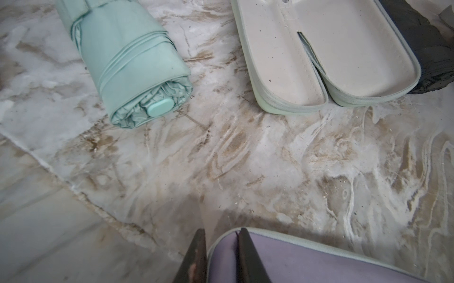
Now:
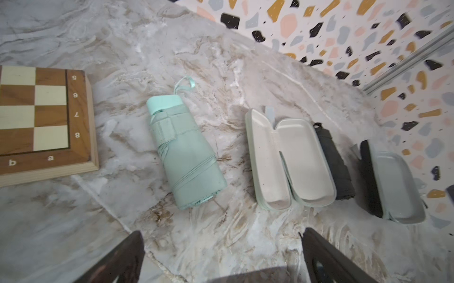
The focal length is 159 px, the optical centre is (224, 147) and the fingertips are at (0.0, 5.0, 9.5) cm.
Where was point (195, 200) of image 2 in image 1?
[130, 101]
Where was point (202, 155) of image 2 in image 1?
[136, 30]
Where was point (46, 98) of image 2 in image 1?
out of view
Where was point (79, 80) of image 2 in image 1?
out of view
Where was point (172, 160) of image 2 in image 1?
[88, 48]
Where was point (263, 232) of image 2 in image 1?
[278, 154]
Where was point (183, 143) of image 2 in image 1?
[104, 19]
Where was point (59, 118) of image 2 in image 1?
out of view
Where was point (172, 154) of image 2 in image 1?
[88, 39]
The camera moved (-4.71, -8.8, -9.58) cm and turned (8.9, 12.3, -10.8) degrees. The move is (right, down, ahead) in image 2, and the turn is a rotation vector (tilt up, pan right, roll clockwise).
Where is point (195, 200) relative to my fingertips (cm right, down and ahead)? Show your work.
In image 1: (130, 101)
Lens distortion: small
Corrected for the turn = (130, 101) rotated by (-8.9, -12.3, 10.8) degrees = (92, 100)
Disparity in x = 92 - 195 = -103 px
Pixels from centre = 92 - 224 = -132 px
Depth = (focal length * move right - pixels from centre * move ahead) / disparity = (159 * (-4.71) - (-132) * (-9.58)) / (-103) = (-748.89 - 1264.56) / (-103) = -2013.45 / (-103) = 19.5 cm
Right of the camera: about -3.6 cm
Down from the camera: about 6.2 cm
Offset = (right, down, depth) - fingertips = (-3.6, 6.2, 19.5) - (0.0, 5.0, 9.5) = (-3.6, 1.2, 10.0) cm
Between the fingers? no
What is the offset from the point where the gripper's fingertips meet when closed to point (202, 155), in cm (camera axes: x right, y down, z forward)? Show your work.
In image 1: (136, 30)
Lens distortion: small
Corrected for the turn = (136, 30) rotated by (-8.9, -12.3, 10.8) degrees = (122, 35)
Disparity in y = 35 - 155 = -120 px
Pixels from centre = 35 - 147 = -112 px
Depth = (focal length * move down - pixels from centre * move ahead) / disparity = (159 * (-8.8) - (-112) * (-9.58)) / (-120) = (-1399.2 - 1072.96) / (-120) = -2472.16 / (-120) = 20.6 cm
Right of the camera = (x - centre x) * depth / focal length = (202 - 224) * 20.6 / 159 = -2.9 cm
Down from the camera = (y - centre y) * depth / focal length = (155 - 147) * 20.6 / 159 = 1.0 cm
Offset = (right, down, depth) - fingertips = (-2.9, 1.0, 20.6) - (0.0, 5.0, 9.5) = (-2.9, -4.0, 11.1) cm
Between the fingers? no
